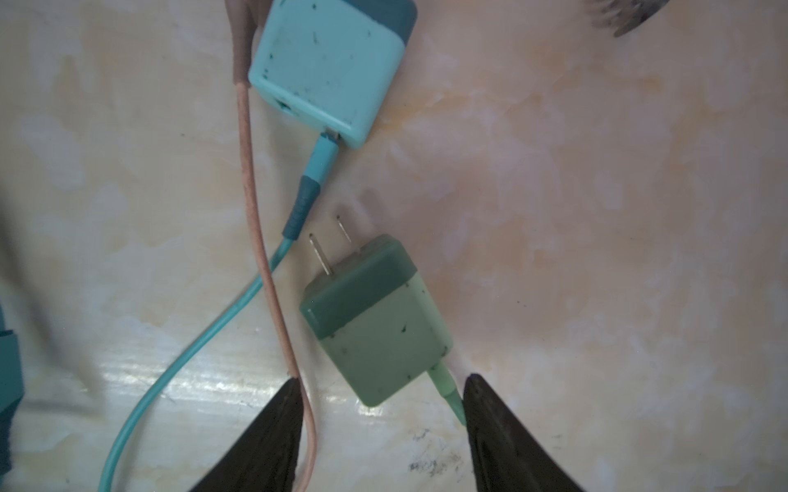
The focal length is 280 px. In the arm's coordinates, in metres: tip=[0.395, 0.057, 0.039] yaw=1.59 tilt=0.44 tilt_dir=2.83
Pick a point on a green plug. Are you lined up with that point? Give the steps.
Green plug: pixel (370, 313)
Spot straight below the gripper: (377, 384)
Error right in the image ≈ -0.003 m
Error up in the image ≈ 0.026 m
Image right, in the arm's axes = (cos(yaw), sin(yaw)) = (cos(1.59), sin(1.59)) = (-0.019, 1.000)
Image up, in the arm's axes = (-sin(yaw), cos(yaw)) = (-1.000, -0.019)
Move = error right × image right + error up × image up = -0.003 × (-0.019, 1.000) + 0.026 × (-1.000, -0.019) = (-0.026, -0.003) m
Goal = tip + move = (0.395, 0.057) + (-0.026, -0.003) = (0.369, 0.054) m
Distance to move = √((-0.026)² + (-0.003)²) = 0.026 m
Lined up (within 0.02 m)? 0.026 ≥ 0.02, so no
